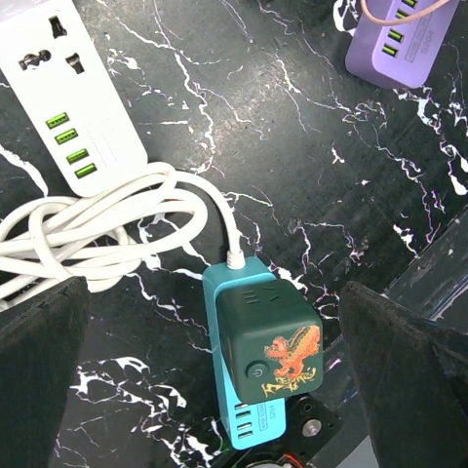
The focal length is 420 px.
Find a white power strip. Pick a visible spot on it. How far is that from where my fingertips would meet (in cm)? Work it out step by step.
Where the fingertips would meet: pixel (212, 288), depth ≈ 14.9 cm
White power strip: pixel (77, 108), depth ≈ 23.2 cm
Ahead = object depth - fingertip depth = 23.2 - 14.9 = 8.3 cm
Right of the fingertips ≈ -7.6 cm
Down from the fingertips ≈ -8.9 cm
Total distance = √(ahead² + right² + down²) = √(8.3² + (-7.6)² + (-8.9)²) = 14.3 cm
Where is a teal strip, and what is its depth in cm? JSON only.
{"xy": [227, 278], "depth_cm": 30.1}
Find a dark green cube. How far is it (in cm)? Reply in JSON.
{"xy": [267, 336], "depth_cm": 24.6}
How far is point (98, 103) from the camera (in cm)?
23.5
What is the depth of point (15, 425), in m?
0.097
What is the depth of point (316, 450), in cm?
42.5
